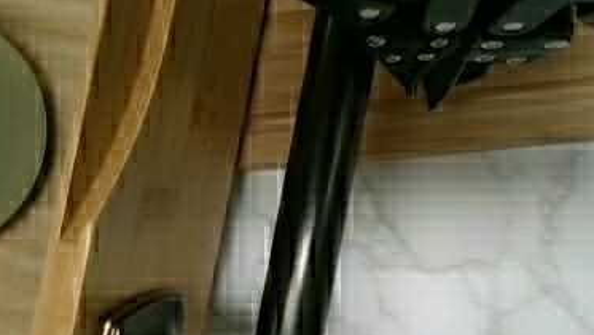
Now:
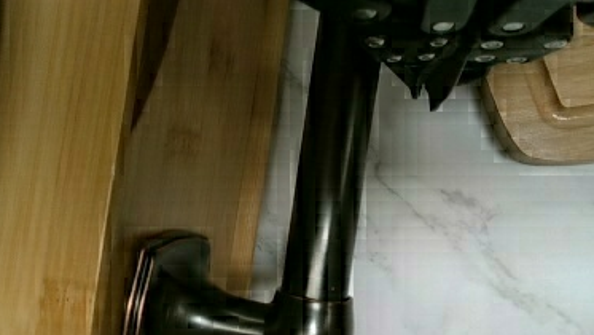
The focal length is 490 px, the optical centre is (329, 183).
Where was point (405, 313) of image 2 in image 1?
hidden
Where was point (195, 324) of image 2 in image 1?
out of view
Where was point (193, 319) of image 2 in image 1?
out of view
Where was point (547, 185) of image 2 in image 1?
hidden
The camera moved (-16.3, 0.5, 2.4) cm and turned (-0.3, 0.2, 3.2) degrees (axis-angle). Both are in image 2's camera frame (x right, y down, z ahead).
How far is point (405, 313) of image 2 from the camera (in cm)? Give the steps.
Same point in image 1: hidden, so can't triangulate
Depth ≈ 23.0 cm
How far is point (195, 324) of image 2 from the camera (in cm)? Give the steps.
Same point in image 1: out of view, so can't triangulate
Depth ≈ 13.7 cm
